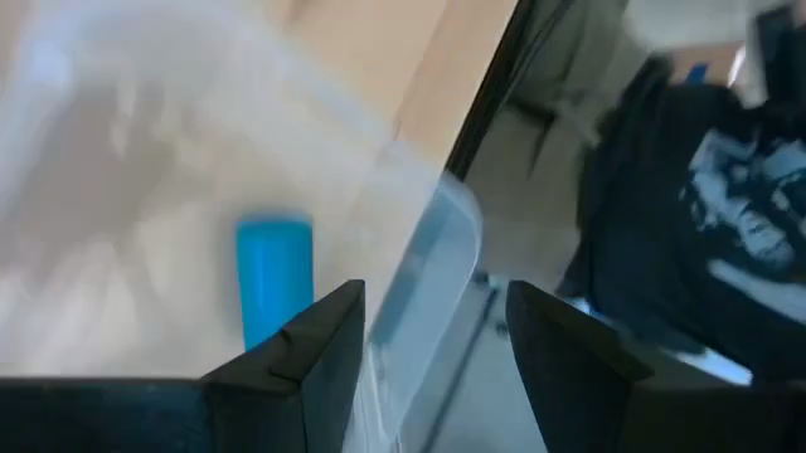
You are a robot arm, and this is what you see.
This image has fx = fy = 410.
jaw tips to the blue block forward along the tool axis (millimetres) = 71
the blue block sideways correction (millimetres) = left: 70
